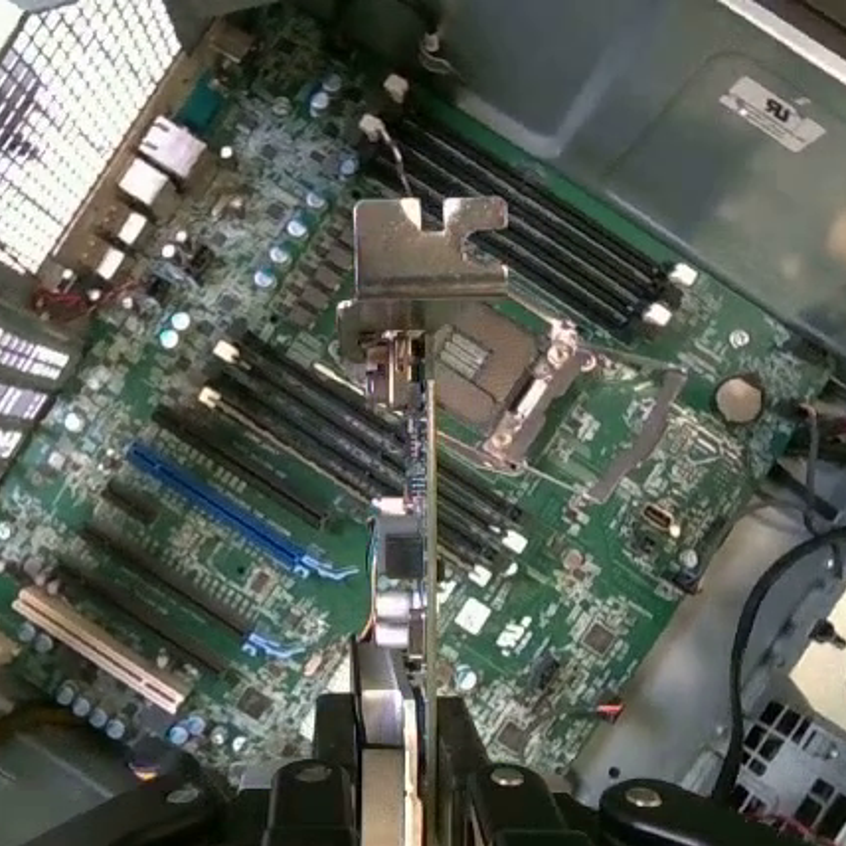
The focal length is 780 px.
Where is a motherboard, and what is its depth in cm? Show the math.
Location: (182, 512)
Endpoints: (104, 300), (641, 659)
Size in the image = sqrt((641 - 104)^2 + (659 - 300)^2) = 646 px
True size ≈ 28.9 cm
Distance = focal length * true size / size in the image = 780 * 28.9 / 646 = 34.9 cm
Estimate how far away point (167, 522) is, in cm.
35.0
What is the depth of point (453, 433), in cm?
34.4
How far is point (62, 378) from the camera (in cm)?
34.5
